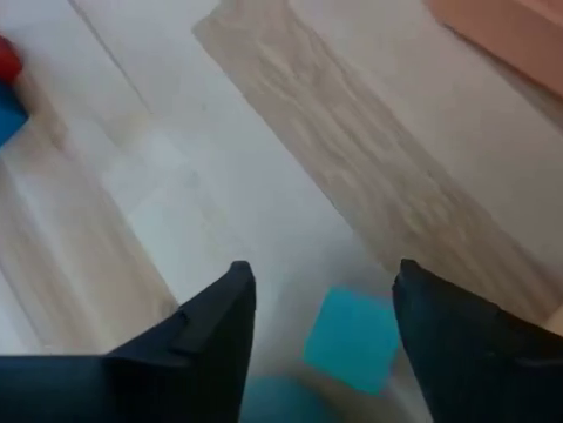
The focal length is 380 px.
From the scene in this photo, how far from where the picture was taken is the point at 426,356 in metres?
0.08

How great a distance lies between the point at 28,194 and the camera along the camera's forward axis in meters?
0.21

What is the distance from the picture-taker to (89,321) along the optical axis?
0.19 meters

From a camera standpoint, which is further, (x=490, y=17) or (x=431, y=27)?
(x=431, y=27)

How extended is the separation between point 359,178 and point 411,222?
0.03 metres

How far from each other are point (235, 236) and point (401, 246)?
0.07 m

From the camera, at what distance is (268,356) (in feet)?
0.55

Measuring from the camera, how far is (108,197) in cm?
20.0

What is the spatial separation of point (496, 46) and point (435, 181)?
58mm

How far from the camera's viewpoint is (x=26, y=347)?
0.20 m

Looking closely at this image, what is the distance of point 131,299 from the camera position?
18.9cm

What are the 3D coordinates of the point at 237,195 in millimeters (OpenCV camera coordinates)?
(-21, -8, 182)

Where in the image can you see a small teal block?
[352, 341]

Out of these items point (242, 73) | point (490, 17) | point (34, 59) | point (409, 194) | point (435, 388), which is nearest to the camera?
point (435, 388)

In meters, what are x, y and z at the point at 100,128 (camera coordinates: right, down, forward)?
(-0.098, -0.045, 0.207)

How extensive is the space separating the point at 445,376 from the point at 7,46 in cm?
27.9

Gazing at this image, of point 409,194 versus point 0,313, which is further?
point 0,313

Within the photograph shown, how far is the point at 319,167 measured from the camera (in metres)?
0.17
